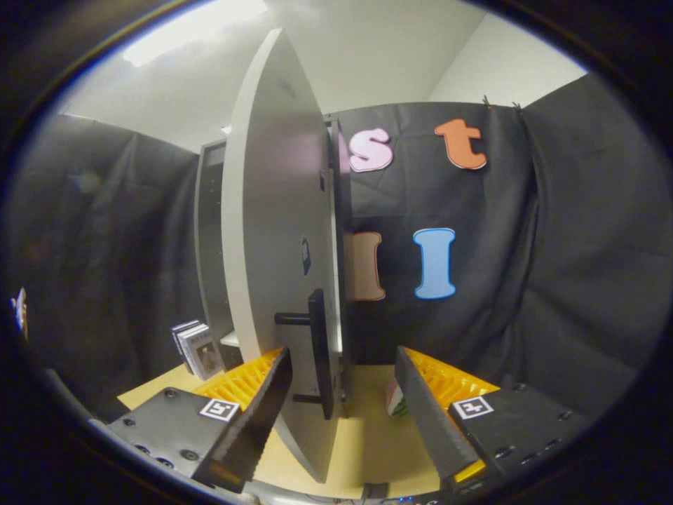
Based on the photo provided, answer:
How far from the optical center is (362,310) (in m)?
0.907

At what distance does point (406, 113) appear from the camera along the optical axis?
738 millimetres

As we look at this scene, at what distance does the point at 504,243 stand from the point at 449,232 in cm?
21.4

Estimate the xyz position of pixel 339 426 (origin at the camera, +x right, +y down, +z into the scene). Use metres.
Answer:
(-0.001, 0.584, 0.490)

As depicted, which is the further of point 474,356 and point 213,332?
point 474,356

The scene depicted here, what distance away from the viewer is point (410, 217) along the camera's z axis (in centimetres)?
79.3

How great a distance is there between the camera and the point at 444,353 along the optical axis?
0.804 metres

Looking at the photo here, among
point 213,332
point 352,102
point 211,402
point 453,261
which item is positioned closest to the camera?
point 211,402

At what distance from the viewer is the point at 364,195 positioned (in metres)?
0.844

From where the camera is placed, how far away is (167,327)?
862 mm

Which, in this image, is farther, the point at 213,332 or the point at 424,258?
the point at 424,258

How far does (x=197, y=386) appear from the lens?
64.5 centimetres

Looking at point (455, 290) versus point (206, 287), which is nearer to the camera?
point (206, 287)

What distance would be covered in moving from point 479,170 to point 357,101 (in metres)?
1.400

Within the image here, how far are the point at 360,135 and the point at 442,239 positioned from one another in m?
0.568

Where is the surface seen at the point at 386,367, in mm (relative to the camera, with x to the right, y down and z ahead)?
(191, 516, 777)

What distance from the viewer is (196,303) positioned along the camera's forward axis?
104.7cm

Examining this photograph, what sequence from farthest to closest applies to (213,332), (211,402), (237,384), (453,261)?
(453,261) → (213,332) → (237,384) → (211,402)

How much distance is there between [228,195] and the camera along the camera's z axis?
0.120m

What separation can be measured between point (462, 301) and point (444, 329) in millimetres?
153

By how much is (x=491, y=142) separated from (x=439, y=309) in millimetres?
782

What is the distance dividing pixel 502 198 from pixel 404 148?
0.426 m

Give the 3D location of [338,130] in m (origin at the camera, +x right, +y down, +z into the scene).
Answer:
(0.001, -0.324, 0.461)
